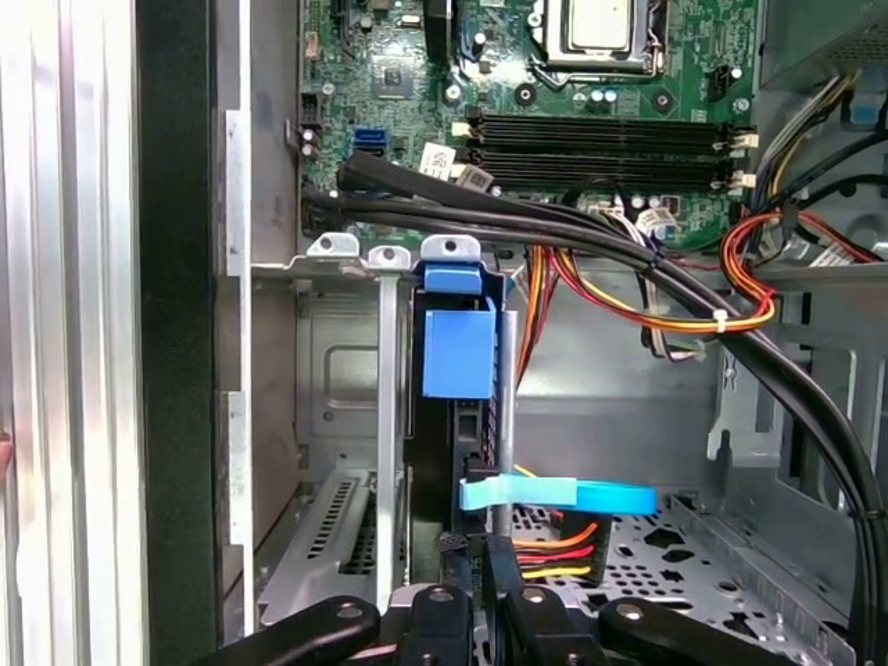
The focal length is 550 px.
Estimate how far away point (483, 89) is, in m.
0.292
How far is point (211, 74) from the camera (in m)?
0.140
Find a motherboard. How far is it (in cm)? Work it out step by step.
Location: (541, 96)
Opposite edges: (300, 123), (749, 123)
Span in pixels = 749 - 300 = 449 px
Physical span ≈ 24.2 cm
Depth = focal length * physical span / span in pixels = 550 * 24.2 / 449 = 29.6 cm
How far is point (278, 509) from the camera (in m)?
0.260
